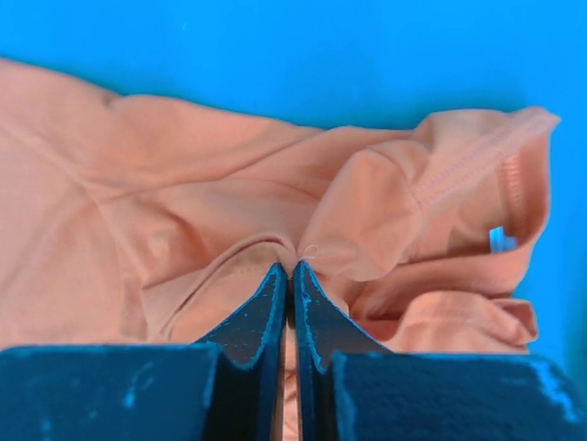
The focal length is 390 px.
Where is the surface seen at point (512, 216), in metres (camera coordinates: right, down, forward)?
(0.143, -0.002, 0.252)

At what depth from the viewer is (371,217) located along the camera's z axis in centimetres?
21.3

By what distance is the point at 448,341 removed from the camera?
0.223 m

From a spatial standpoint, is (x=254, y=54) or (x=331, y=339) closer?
(x=331, y=339)

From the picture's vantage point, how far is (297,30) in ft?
0.793

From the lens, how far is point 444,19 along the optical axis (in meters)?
0.246

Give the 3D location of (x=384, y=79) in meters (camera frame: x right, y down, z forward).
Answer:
(0.058, -0.089, 0.246)

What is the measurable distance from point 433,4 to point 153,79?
0.182 meters

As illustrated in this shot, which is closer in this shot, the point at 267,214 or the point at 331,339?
the point at 331,339

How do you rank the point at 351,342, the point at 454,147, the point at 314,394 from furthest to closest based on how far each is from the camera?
1. the point at 454,147
2. the point at 351,342
3. the point at 314,394

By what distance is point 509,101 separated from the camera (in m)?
0.251

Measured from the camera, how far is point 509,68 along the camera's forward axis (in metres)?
0.250

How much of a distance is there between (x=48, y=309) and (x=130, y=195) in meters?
0.087

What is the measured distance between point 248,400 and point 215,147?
8.25 inches

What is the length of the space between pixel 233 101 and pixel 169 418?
231 mm

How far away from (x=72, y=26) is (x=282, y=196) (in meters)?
0.162

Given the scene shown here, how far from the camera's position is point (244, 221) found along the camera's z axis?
234 millimetres

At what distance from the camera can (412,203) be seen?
0.710ft

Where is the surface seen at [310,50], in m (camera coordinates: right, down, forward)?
(0.010, -0.106, 0.243)

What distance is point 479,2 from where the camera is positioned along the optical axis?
0.809 ft

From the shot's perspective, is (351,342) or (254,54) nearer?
(351,342)

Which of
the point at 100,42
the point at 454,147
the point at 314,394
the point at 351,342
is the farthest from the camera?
the point at 100,42

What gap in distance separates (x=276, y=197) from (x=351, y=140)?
57mm
